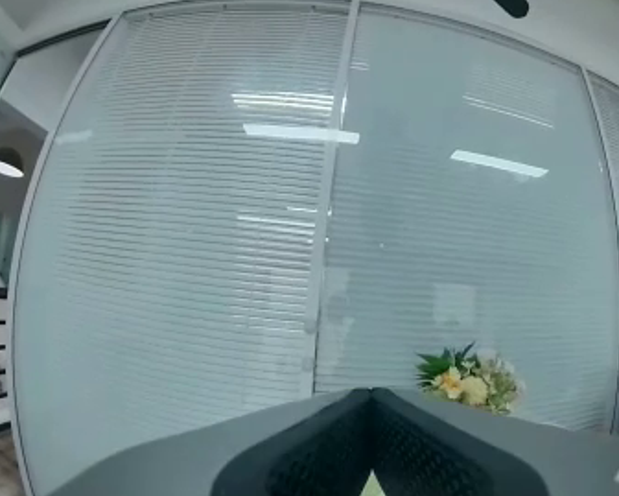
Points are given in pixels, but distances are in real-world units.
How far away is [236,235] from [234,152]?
0.818ft

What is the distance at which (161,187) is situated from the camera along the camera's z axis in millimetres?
805

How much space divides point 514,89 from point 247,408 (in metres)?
1.367

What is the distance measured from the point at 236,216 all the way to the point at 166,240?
21.3 cm

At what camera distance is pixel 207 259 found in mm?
751

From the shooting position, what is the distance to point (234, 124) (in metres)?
0.824

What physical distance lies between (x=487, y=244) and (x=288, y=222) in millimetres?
566

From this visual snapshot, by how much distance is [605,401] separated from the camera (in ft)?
1.775

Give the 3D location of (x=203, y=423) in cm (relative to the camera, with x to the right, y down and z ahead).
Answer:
(-29.8, 45.6, 67.1)

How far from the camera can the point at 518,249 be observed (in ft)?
2.208

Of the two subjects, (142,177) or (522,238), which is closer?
(522,238)

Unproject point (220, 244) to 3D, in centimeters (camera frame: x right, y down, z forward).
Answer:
(-24.0, -1.0, 75.5)

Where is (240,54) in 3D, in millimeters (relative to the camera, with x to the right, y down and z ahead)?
(-269, -673, 885)

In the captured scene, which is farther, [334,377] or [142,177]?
[142,177]

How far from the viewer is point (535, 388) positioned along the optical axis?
59.6 cm

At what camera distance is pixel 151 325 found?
2.400 ft

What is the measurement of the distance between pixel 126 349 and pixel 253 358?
379mm

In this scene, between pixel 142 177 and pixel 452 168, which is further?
pixel 142 177

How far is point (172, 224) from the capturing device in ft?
2.557

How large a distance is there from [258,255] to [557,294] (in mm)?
899

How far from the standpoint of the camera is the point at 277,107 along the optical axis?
32.38 inches
